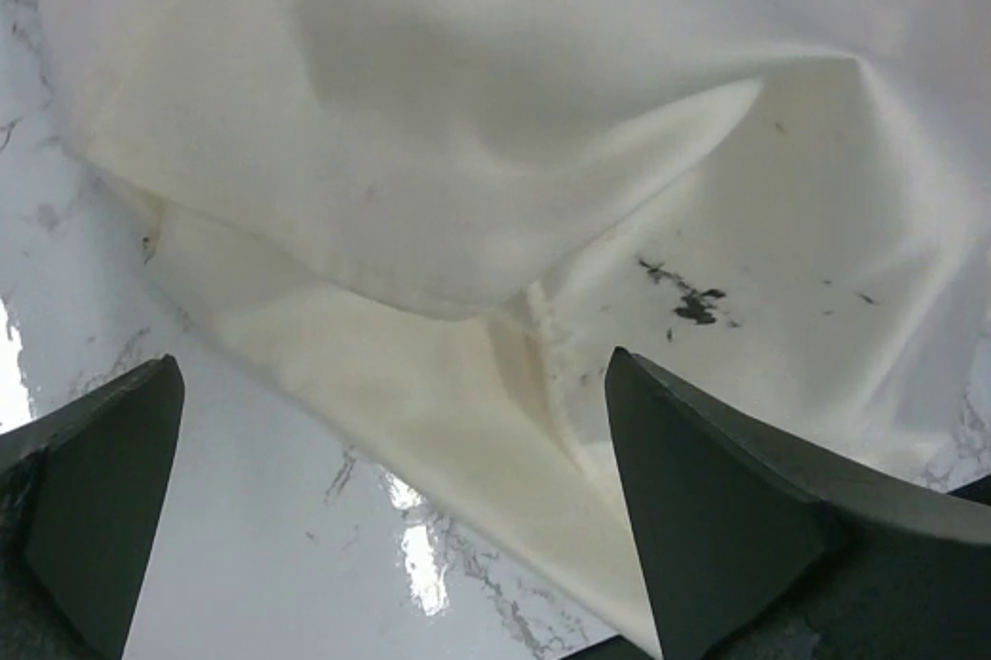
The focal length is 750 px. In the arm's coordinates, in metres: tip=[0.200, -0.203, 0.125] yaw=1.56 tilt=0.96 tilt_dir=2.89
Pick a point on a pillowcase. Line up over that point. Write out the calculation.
Pillowcase: at (541, 75)
Going straight down, the gripper lands at: (288, 352)
Error right in the image ~ 0.040 m
Error up in the image ~ 0.067 m
Image right, in the arm's axes = (cos(yaw), sin(yaw)) = (cos(1.56), sin(1.56)) = (0.011, 1.000)
Image up, in the arm's axes = (-sin(yaw), cos(yaw)) = (-1.000, 0.011)
Move = error right * image right + error up * image up = 0.040 * (0.011, 1.000) + 0.067 * (-1.000, 0.011) = (-0.067, 0.041) m
Goal = tip + move = (0.200, -0.203) + (-0.067, 0.041) = (0.133, -0.162) m
Length of the move = sqrt((-0.067)**2 + 0.041**2) = 0.079 m
Lined up to begin with (within 0.02 m)? 0.079 >= 0.02, so no
